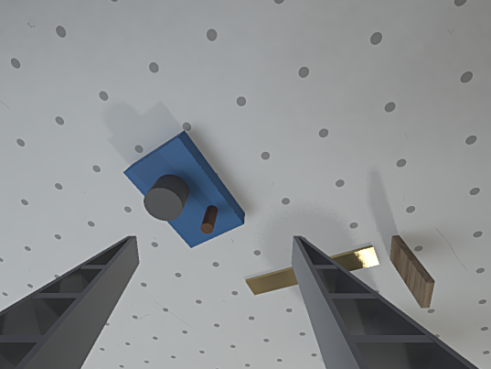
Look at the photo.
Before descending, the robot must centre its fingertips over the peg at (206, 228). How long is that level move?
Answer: 5.6 centimetres
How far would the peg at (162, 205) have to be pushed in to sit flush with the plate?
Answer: 2.2 centimetres
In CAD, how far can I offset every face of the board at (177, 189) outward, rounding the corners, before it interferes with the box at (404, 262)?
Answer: 13.9 centimetres
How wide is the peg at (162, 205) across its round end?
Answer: 3.0 centimetres
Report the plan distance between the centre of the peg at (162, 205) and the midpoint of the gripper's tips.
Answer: 6.3 centimetres
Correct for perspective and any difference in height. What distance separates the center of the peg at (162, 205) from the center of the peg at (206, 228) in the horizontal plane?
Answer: 3.8 centimetres
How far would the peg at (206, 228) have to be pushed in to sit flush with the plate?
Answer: 2.4 centimetres
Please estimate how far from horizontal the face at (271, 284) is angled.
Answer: 0°
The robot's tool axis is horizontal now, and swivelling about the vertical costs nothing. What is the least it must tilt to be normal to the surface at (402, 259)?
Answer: 1°
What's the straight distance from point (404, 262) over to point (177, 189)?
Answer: 20.3 centimetres
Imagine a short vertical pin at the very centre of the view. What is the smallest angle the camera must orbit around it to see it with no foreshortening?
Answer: 60°
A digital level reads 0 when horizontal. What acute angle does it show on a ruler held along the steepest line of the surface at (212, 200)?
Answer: 0°
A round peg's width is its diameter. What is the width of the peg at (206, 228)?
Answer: 1.0 centimetres
